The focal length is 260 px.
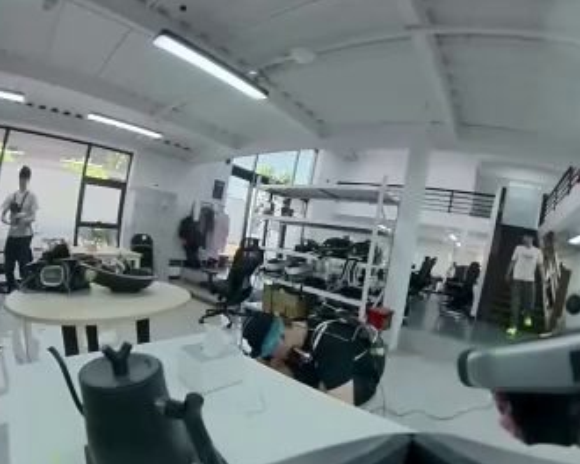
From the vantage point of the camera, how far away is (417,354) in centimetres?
258.8

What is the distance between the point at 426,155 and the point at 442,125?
0.417m

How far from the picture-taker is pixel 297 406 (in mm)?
500

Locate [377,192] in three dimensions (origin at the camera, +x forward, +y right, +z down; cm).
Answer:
(286.1, 91.2, -46.1)

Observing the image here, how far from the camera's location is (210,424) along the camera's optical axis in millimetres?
431

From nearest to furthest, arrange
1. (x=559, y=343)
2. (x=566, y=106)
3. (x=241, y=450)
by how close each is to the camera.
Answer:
(x=559, y=343), (x=241, y=450), (x=566, y=106)

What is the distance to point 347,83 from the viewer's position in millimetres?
2782

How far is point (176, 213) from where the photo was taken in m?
6.094

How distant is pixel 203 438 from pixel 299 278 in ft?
10.217

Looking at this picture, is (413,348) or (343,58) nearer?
(343,58)

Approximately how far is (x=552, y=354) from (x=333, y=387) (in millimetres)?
1173

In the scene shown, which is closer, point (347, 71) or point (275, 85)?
point (347, 71)

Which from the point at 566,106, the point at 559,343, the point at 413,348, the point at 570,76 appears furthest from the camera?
the point at 413,348

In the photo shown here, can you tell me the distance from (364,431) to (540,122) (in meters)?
3.270

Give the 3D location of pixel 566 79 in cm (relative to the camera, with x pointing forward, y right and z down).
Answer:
(133.6, 199.1, -146.9)

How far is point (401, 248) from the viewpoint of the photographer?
2.929 metres

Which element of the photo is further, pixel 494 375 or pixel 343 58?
pixel 343 58

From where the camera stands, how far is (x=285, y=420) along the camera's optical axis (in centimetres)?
44.6

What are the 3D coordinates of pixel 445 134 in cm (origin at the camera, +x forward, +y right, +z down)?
(280.4, 170.8, -126.4)

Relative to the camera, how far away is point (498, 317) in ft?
10.941

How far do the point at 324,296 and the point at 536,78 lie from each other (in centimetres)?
301.8

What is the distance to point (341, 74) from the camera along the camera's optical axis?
104.83 inches

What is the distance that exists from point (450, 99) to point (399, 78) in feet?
1.757
